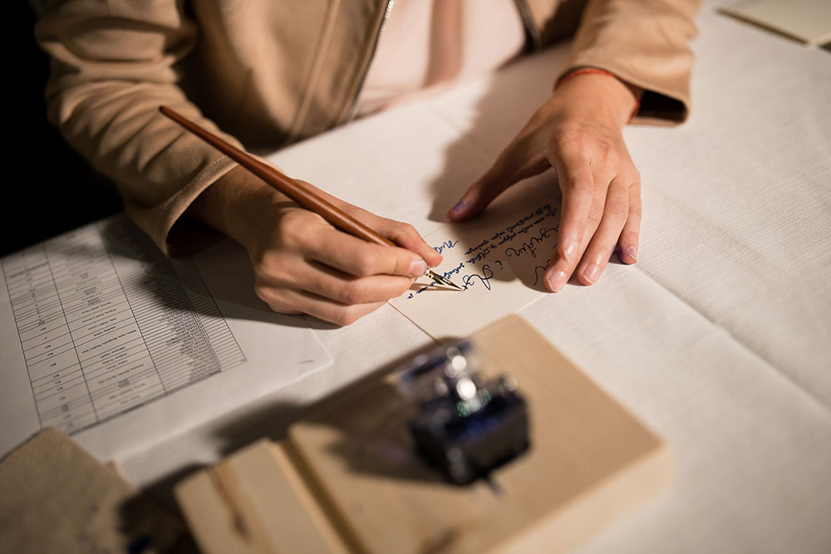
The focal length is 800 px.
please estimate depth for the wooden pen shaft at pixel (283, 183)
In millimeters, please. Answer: ~421 millimeters
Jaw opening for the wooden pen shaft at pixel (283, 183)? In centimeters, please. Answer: ~0.9 centimeters
